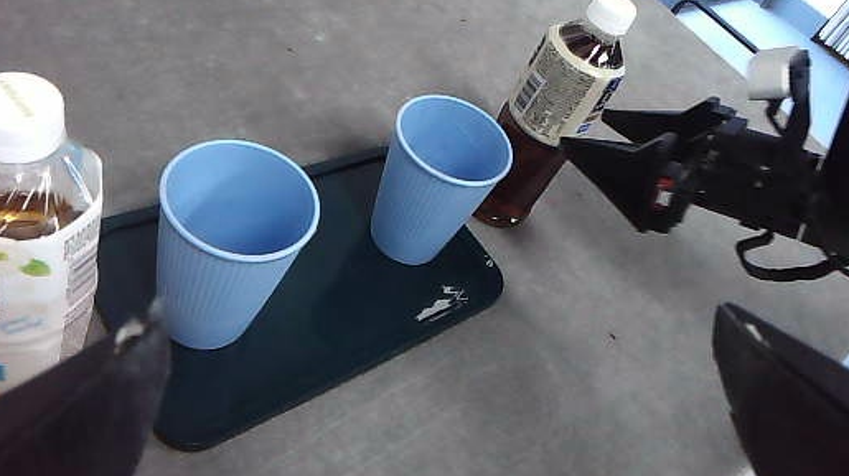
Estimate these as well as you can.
1. Along the line the hand is pointing, how far ahead of the fingertips does the tray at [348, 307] lie? Round it. Don't use digits.
Thirty-three centimetres.
2. Does the end effector have to travel left to line up with the bottle at [574, 71]?
Nope.
3. How far forward until the jaws are level with the bottle at [574, 71]? Round it. Don't use digits.
Thirty-eight centimetres.
4. Give me the side offset to the tray, measured from the fingertips. Round it. Don't use digits.
Six centimetres to the left.
